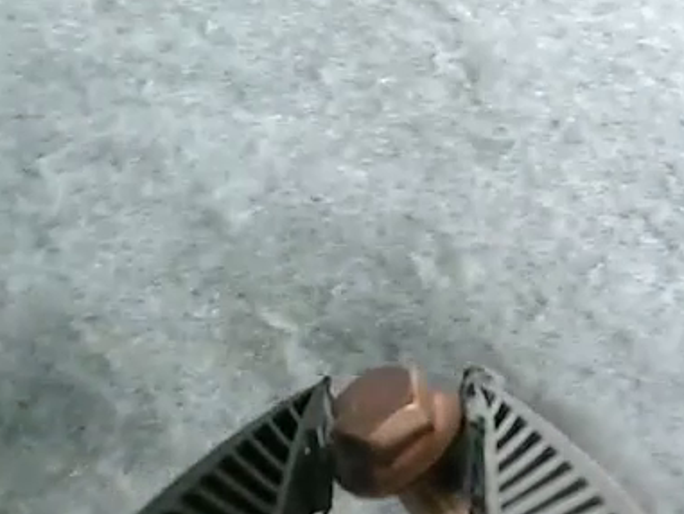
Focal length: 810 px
nearest to cam (the surface at (261, 20)|the surface at (74, 473)) = the surface at (74, 473)
distance the surface at (672, 148) to the surface at (629, 141) = 0.8 inches
Euclidean the surface at (216, 462)–the surface at (261, 20) = 7.6 inches
foreground pick, the surface at (268, 453) vs the surface at (629, 141) = the surface at (268, 453)
